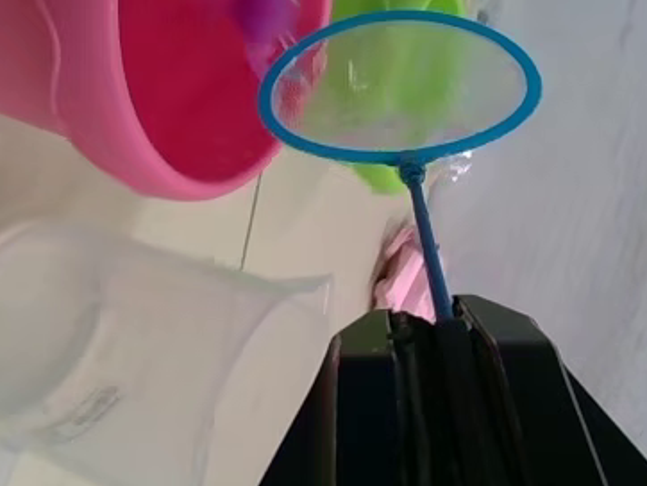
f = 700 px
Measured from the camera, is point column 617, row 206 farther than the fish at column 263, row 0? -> Yes
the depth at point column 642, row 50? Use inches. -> Around 28.6 in
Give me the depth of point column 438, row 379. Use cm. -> Around 7.2 cm
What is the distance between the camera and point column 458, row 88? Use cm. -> Around 20.2 cm
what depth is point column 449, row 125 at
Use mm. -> Around 195 mm
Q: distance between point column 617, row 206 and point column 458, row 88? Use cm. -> Around 61.5 cm
